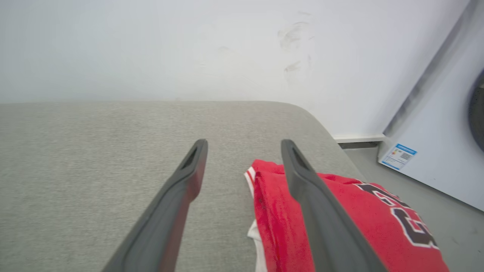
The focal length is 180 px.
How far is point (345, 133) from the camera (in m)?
0.802
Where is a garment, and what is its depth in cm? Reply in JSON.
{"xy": [359, 211], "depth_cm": 19.1}
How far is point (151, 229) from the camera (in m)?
0.059
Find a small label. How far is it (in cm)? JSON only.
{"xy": [399, 156], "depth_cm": 72.5}
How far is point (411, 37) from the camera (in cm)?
56.5
